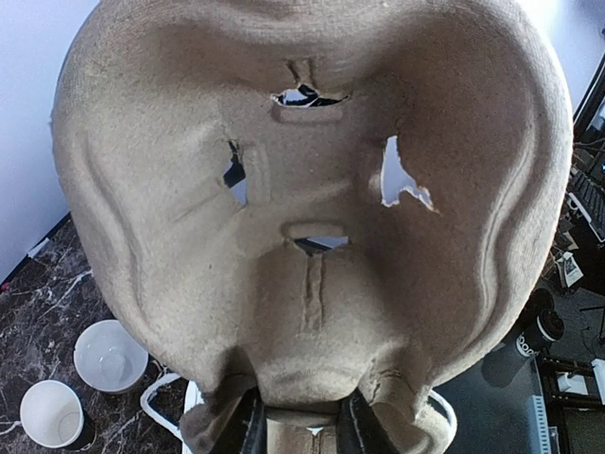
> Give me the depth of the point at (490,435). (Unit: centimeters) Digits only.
47.1
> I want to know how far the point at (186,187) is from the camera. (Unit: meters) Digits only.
0.078
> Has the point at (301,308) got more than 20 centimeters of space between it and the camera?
No
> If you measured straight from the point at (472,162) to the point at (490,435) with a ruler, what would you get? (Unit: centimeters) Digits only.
68.8
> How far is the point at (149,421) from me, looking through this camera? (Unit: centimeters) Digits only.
39.0
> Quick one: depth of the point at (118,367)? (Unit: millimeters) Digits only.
427
